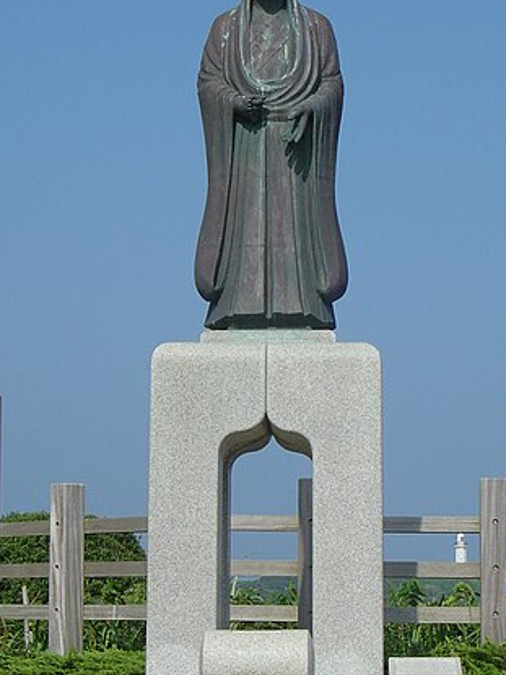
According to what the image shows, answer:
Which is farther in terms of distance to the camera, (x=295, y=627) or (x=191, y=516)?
(x=295, y=627)

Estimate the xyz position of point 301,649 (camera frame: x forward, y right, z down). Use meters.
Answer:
(8.97, 0.26, 1.67)

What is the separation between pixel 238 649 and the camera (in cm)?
900

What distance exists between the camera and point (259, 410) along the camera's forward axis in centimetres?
1042

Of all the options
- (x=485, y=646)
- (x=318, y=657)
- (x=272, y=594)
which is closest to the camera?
(x=318, y=657)

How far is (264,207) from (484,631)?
450cm

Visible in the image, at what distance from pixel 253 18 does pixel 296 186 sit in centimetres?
121

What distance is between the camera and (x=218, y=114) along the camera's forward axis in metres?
11.1

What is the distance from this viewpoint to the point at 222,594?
1065 cm

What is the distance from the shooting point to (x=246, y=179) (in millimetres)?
11037

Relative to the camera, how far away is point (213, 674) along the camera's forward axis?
899cm

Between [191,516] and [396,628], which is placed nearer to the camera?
[191,516]

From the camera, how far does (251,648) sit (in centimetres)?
901

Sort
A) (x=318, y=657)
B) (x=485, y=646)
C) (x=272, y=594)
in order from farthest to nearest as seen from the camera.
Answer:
1. (x=272, y=594)
2. (x=485, y=646)
3. (x=318, y=657)

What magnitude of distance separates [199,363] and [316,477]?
1.02 metres

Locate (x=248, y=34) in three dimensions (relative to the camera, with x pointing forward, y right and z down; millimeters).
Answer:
(11113, -33, -2033)

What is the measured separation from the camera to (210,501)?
34.1 feet

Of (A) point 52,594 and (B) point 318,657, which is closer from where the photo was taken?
(B) point 318,657

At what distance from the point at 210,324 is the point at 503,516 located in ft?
12.9

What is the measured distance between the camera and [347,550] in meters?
10.3

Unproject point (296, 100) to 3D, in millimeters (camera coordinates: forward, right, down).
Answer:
(10965, 291, -1574)

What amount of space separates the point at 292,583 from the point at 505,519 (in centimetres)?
252

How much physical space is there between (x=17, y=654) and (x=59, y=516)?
3.93 ft
